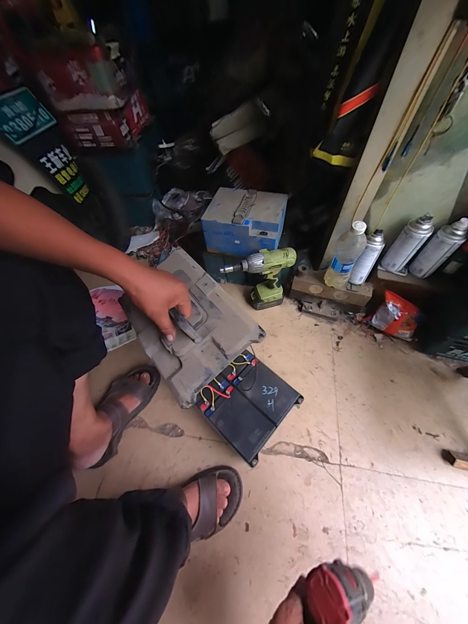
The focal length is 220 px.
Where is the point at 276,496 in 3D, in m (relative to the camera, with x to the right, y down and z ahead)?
(0.101, 0.444, 0.527)

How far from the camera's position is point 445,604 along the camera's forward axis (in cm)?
42.9

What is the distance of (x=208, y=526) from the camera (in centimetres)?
46.9

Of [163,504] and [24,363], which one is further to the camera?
[163,504]

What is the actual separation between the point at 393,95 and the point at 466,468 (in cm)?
82.5

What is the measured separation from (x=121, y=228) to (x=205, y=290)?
2.751 ft

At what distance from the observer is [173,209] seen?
958 mm

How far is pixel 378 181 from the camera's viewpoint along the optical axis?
0.52m

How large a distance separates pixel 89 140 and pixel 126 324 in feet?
2.13

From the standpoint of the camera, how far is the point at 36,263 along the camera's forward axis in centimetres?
33.1

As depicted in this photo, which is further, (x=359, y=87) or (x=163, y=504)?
(x=359, y=87)

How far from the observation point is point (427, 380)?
655 millimetres

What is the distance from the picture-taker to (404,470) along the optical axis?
21.25 inches

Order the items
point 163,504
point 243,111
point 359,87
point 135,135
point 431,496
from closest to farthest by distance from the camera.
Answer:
point 163,504
point 359,87
point 431,496
point 243,111
point 135,135

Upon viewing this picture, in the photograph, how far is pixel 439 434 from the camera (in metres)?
0.58

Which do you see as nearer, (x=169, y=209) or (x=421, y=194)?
(x=421, y=194)

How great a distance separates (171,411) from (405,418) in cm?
65.8

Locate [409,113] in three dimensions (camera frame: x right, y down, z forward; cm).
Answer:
(33.2, -37.8, 41.6)

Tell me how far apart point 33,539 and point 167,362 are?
0.925 feet

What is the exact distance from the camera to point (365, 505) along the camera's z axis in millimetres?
510

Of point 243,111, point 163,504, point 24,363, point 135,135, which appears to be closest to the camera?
point 24,363

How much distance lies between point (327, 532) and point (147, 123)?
142.5cm

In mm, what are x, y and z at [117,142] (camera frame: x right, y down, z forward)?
(-411, -597, 773)
